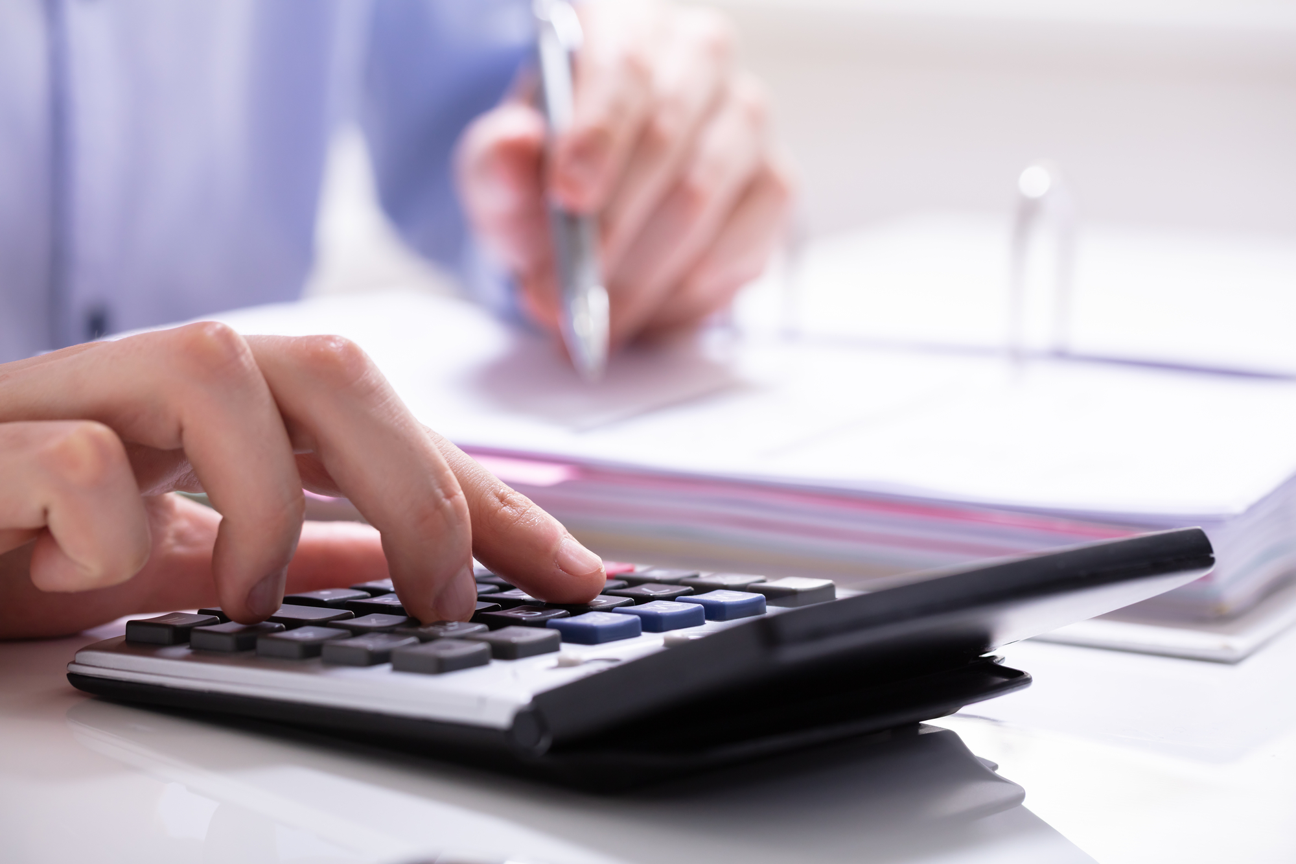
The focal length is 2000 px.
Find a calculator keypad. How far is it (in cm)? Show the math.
Pixel: (490, 627)
Opposite edges: (132, 642), (832, 595)
Apparent size = √((832 − 132)² + (642 − 595)²) = 702 px
Real size ≈ 12.4 cm
Depth = focal length × real size ÷ apparent size = 2000 × 12.4 ÷ 702 = 35.3 cm
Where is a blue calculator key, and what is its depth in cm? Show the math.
Pixel: (595, 628)
Opposite edges: (544, 625), (641, 627)
Apparent size = √((641 − 544)² + (627 − 625)²) = 97 px
Real size ≈ 1.7 cm
Depth = focal length × real size ÷ apparent size = 2000 × 1.7 ÷ 97 = 35.1 cm
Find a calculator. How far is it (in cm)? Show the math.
Pixel: (627, 660)
Opposite edges: (75, 684), (1210, 559)
Apparent size = √((1210 − 75)² + (684 − 559)²) = 1142 px
Real size ≈ 18.4 cm
Depth = focal length × real size ÷ apparent size = 2000 × 18.4 ÷ 1142 = 32.2 cm
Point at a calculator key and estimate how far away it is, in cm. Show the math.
Pixel: (440, 656)
Opposite edges: (391, 660), (490, 650)
Apparent size = √((490 − 391)² + (660 − 650)²) = 100 px
Real size ≈ 1.6 cm
Depth = focal length × real size ÷ apparent size = 2000 × 1.6 ÷ 100 = 32.0 cm
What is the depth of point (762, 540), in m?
0.46
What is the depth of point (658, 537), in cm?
47.2
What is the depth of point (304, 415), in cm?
36.1
